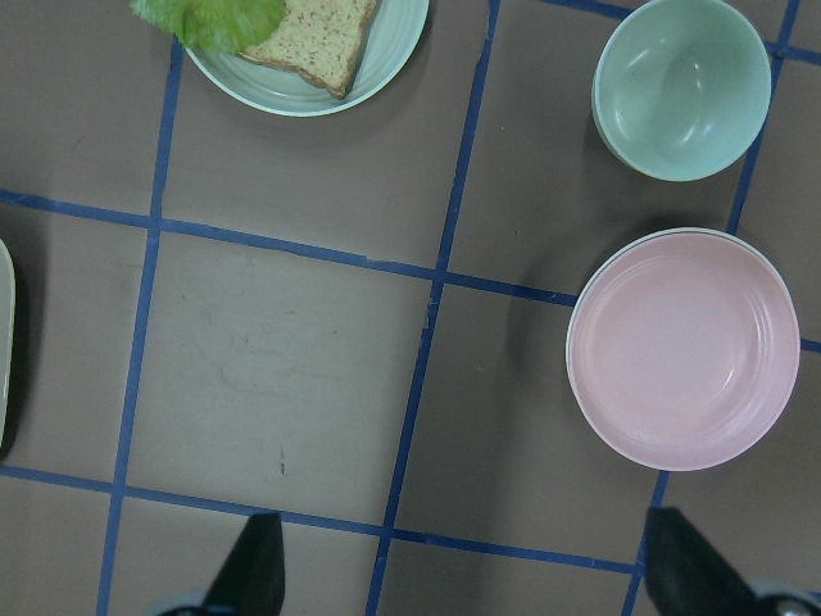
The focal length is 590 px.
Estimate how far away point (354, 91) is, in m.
0.480
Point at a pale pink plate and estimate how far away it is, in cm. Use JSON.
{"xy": [685, 340], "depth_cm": 52.7}
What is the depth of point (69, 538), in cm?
53.5
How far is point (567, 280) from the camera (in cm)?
52.1
